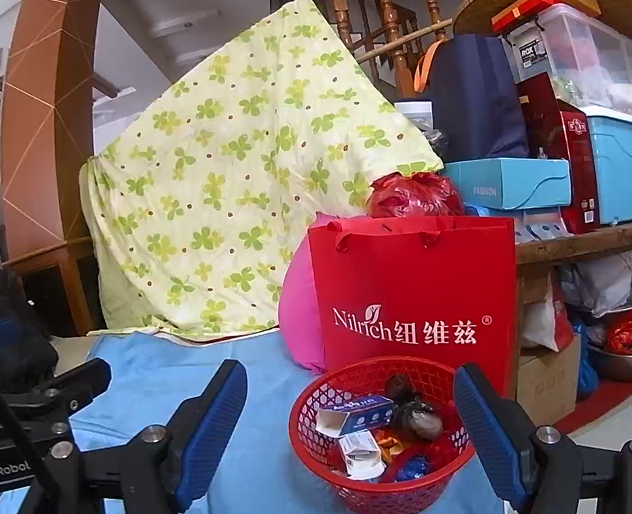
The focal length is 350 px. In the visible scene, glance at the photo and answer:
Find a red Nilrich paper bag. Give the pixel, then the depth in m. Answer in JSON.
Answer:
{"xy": [415, 301], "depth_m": 0.473}

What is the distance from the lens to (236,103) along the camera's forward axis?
1.33 metres

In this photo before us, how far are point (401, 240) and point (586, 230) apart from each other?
57.7 cm

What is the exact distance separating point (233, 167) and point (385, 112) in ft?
2.17

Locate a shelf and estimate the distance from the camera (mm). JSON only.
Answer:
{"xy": [617, 234], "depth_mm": 645}

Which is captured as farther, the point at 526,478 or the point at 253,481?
the point at 253,481

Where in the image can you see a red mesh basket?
(342, 481)

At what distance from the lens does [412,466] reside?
0.36 m

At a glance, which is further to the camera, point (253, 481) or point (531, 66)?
point (531, 66)

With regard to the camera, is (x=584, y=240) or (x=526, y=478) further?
(x=584, y=240)

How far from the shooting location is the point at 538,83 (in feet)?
2.17

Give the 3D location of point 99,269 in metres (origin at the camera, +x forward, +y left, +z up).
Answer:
(1.283, 0.950, -0.048)

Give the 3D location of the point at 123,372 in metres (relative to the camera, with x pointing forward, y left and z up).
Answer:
(0.868, 0.583, -0.335)

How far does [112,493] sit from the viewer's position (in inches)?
2.72

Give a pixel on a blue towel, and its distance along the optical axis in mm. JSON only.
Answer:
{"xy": [263, 498], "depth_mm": 395}

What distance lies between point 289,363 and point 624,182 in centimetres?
106.2

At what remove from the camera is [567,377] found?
79.3cm

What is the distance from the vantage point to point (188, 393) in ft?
2.44

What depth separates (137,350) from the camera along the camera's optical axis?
940 mm

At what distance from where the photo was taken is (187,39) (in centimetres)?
303.7

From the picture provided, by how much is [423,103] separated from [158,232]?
4.277ft
